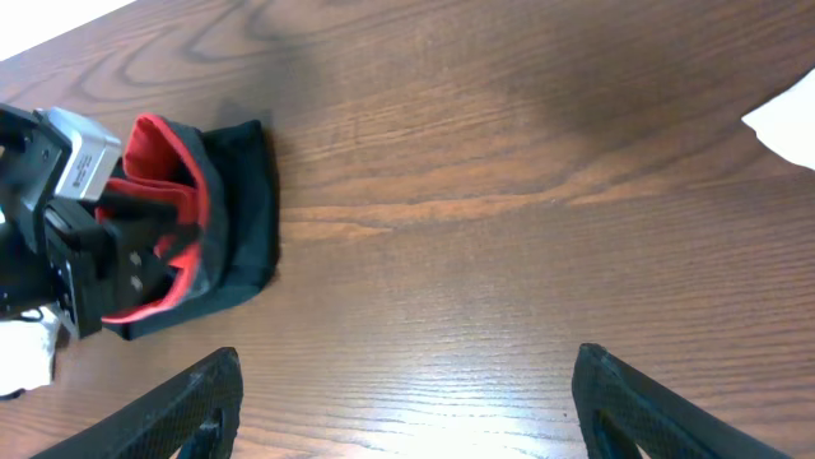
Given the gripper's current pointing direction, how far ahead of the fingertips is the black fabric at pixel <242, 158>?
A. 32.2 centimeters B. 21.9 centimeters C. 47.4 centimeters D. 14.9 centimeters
A. 32.2 centimeters
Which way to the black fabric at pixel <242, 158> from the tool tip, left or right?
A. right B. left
B. left
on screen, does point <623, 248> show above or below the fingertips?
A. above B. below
A. above
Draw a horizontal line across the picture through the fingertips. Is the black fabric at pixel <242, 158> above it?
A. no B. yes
B. yes
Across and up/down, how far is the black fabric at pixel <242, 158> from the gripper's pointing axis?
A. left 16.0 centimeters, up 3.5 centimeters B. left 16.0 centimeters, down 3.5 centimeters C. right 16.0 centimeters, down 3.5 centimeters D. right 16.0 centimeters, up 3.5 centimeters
B. left 16.0 centimeters, down 3.5 centimeters
